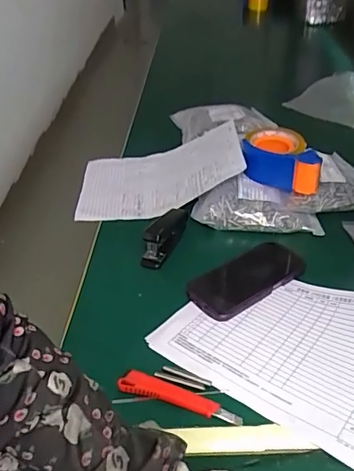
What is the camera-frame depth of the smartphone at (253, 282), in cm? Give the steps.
Opposite edges: (197, 307), (298, 255)
Real span across the line of sight ≈ 15.8 cm
Apparent span = √((298 − 197)² + (307 − 255)²) = 114 px
Focal length ≈ 470 px
Depth = focal length × real span ÷ apparent span = 470 × 15.8 ÷ 114 = 65.1 cm
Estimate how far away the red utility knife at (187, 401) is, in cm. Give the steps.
Opposite edges: (116, 381), (241, 419)
Real span across the line of sight ≈ 14.0 cm
Apparent span = √((241 − 116)² + (419 − 381)²) = 131 px
Depth = focal length × real span ÷ apparent span = 470 × 14.0 ÷ 131 = 50.2 cm
